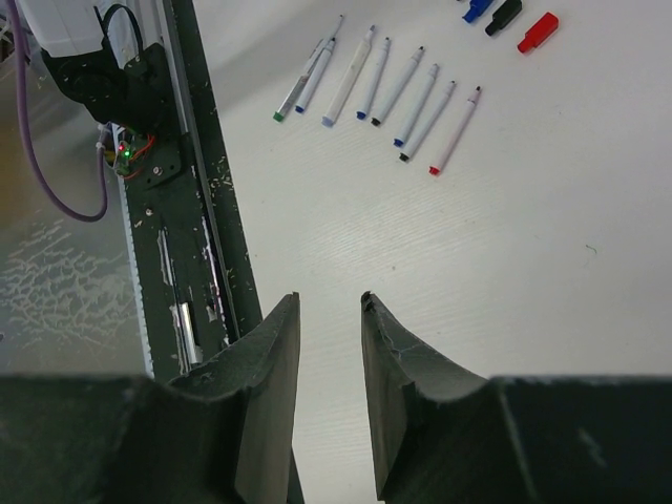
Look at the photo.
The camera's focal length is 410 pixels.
Trimming a strip off just one side edge, which side, left or right, would you crop to cut out the red cap at pixel 544,26 but keep the white pen barrel at pixel 431,79?
[A] right
[B] left
Answer:
[A]
Which way would a fan aimed from the red cap at pixel 544,26 at the white pen barrel at pixel 431,79 push the air, right or left as seen by the camera?
[A] right
[B] left
Answer:
[B]
